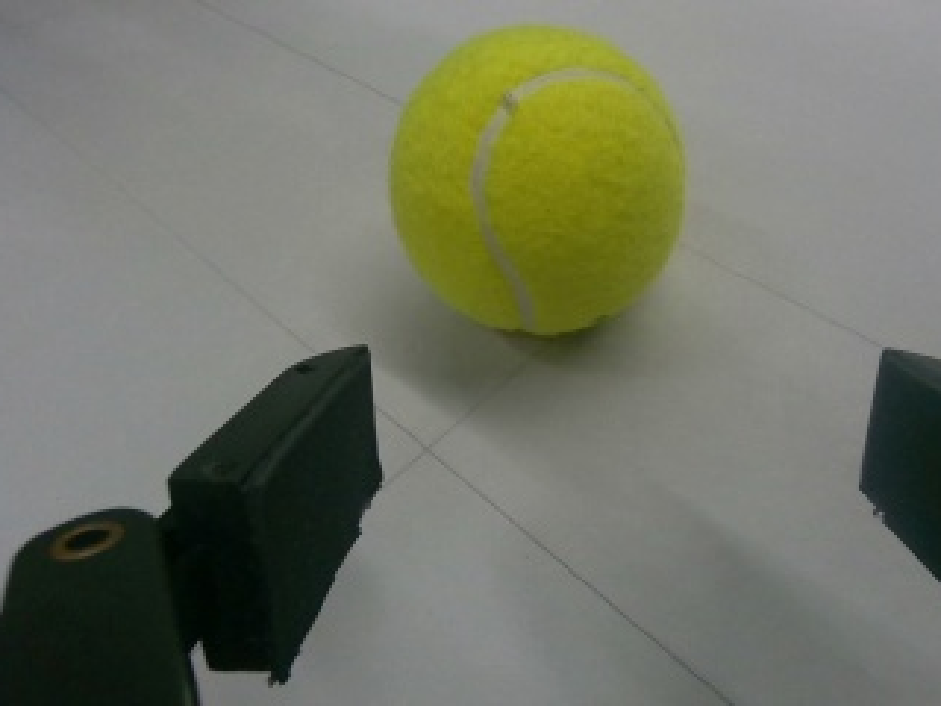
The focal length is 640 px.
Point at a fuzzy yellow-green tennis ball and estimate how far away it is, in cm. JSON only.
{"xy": [536, 148], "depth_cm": 11.6}
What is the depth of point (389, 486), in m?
0.136
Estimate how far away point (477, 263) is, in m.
0.126
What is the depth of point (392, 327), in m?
0.165
